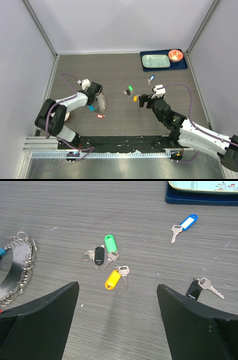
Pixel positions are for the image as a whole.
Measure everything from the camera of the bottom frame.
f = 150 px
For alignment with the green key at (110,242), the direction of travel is left.
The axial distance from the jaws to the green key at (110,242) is 18.8 cm.
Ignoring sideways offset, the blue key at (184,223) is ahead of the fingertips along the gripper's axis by 22.4 cm.
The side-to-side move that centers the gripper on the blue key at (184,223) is 15.6 cm right.
